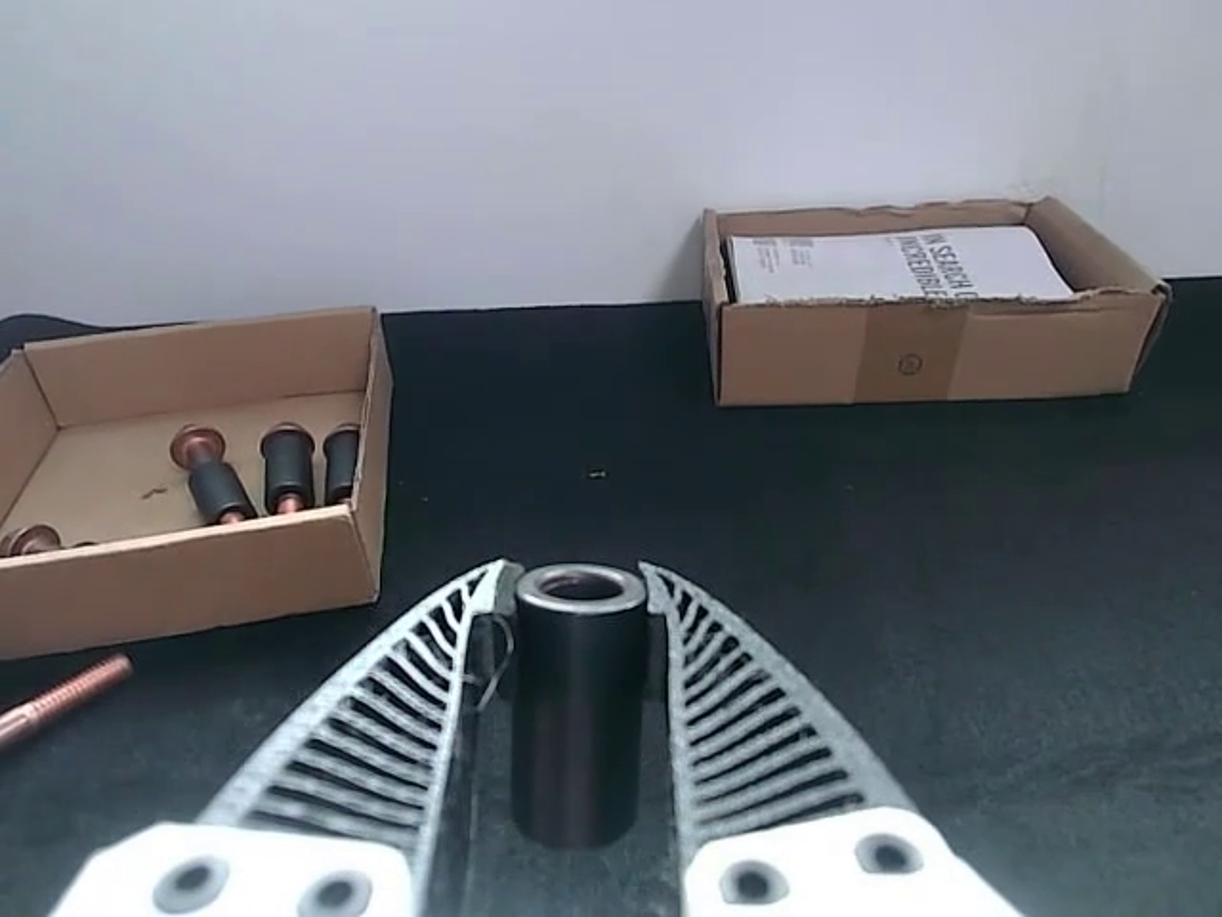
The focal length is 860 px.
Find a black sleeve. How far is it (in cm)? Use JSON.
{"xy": [579, 707], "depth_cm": 12.1}
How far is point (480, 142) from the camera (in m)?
0.44
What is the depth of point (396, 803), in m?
0.09
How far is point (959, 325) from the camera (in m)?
0.38
